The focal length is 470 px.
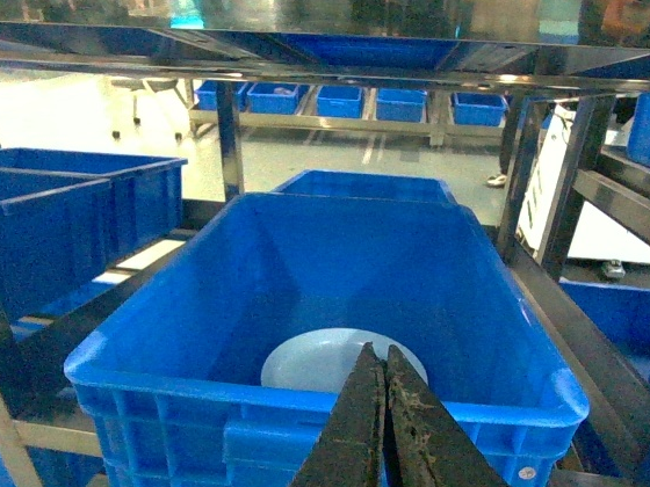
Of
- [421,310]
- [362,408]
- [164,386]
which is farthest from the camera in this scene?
[421,310]

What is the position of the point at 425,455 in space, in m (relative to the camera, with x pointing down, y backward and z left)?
(0.031, -0.067, -0.015)

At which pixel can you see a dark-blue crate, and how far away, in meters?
(247, 314), 0.658 meters

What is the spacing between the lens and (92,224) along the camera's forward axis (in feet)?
2.631

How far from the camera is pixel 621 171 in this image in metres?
0.840

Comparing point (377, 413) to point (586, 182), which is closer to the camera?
point (377, 413)

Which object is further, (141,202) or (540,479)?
(141,202)

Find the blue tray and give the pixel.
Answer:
[340, 273]

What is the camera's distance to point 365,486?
62 millimetres

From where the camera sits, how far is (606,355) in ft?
1.875

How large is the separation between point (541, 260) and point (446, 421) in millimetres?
1004

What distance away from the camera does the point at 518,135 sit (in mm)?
899

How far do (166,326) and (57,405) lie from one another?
19.8 cm

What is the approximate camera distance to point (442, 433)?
0.071 m

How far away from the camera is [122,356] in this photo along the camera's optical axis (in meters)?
0.339

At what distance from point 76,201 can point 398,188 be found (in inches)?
26.36

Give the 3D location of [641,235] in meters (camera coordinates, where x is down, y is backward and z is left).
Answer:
(-0.011, -0.677, -0.472)

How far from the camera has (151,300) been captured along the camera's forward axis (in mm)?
388

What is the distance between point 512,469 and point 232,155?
3.052ft
